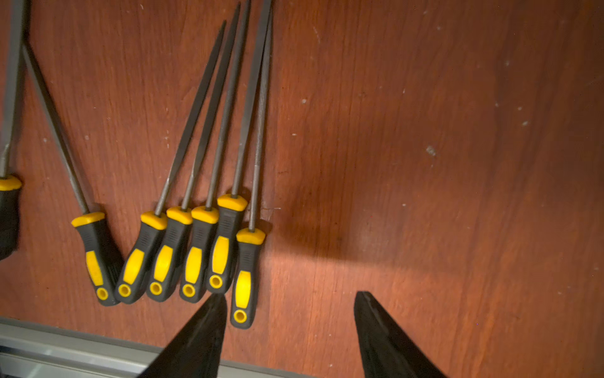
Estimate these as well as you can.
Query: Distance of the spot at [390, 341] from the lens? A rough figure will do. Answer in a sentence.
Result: The z-distance from the camera to the spot at [390, 341] is 0.07 m.
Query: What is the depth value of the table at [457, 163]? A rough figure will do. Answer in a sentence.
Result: The image puts the table at [457, 163] at a depth of 0.12 m.
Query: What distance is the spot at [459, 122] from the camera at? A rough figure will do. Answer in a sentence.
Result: The distance between the lens and the spot at [459, 122] is 0.12 m.
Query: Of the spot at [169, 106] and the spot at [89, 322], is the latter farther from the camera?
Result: Yes.
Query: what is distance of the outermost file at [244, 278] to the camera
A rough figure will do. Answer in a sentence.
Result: In this image, the depth of the outermost file at [244, 278] is roughly 0.13 m.
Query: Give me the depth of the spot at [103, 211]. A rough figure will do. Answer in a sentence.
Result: From where the picture was taken, the spot at [103, 211] is about 0.15 m away.
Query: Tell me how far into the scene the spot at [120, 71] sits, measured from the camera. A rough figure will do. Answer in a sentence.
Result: Measured from the camera, the spot at [120, 71] is 0.13 m away.
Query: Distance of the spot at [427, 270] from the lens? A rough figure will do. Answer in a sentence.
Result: In camera coordinates, the spot at [427, 270] has a depth of 0.13 m.
